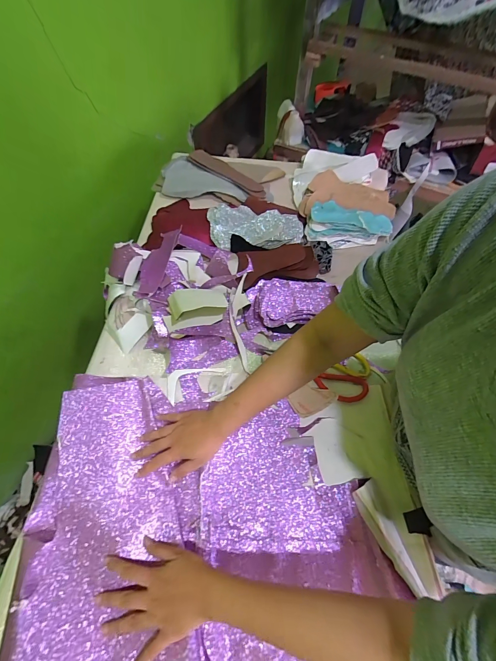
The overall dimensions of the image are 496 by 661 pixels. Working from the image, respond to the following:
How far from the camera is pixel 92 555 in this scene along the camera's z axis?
0.423 meters

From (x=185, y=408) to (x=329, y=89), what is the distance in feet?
4.613

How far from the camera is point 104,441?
0.505 meters

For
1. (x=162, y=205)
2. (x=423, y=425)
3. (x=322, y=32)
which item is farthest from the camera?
(x=322, y=32)

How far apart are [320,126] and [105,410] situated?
1222 millimetres

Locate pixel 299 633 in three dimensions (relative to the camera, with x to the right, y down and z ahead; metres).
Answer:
(0.053, 0.310, 0.310)

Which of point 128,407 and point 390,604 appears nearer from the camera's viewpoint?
point 390,604

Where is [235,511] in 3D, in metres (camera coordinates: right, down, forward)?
(-0.019, 0.282, 0.472)

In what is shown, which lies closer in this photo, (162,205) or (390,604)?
(390,604)

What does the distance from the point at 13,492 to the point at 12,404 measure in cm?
40.9

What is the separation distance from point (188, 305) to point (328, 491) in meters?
0.390

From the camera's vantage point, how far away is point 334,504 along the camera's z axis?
475mm

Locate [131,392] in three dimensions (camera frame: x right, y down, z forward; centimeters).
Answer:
(-20.7, 11.0, 54.0)

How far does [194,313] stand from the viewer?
0.576 meters

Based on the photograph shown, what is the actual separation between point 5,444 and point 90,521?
2.784 ft

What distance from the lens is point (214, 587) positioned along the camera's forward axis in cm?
35.7

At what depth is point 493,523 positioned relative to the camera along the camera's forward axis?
211mm

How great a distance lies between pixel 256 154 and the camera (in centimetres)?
204.6

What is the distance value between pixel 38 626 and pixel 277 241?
745 millimetres

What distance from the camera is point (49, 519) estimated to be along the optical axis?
0.441 meters

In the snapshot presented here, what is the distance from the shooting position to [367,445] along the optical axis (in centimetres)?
52.2

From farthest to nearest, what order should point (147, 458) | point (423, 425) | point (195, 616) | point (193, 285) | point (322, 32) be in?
point (322, 32)
point (193, 285)
point (147, 458)
point (195, 616)
point (423, 425)

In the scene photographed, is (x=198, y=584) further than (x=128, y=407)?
No
